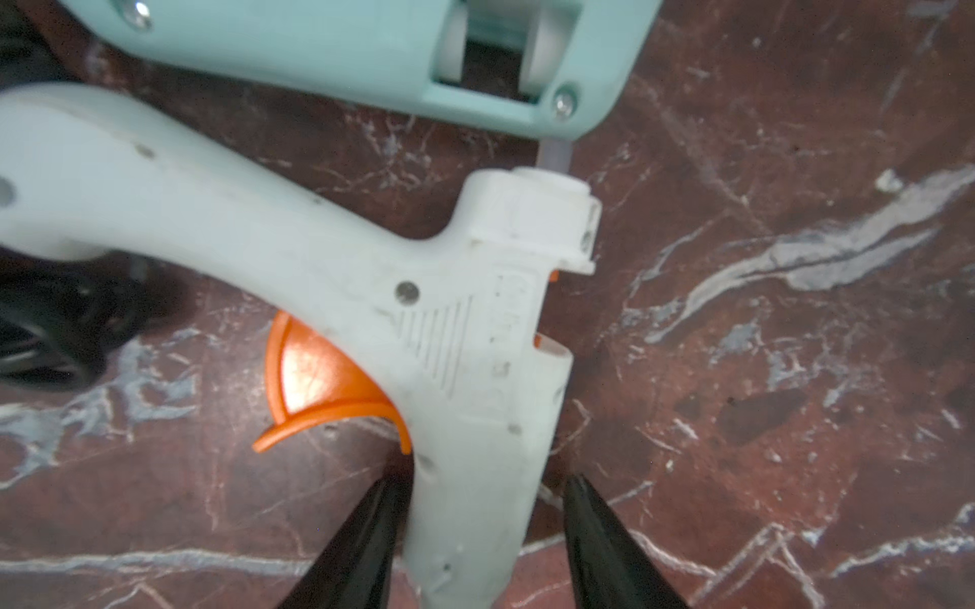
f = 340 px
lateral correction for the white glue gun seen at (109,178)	left
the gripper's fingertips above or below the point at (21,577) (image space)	above
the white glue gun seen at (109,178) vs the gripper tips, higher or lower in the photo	higher
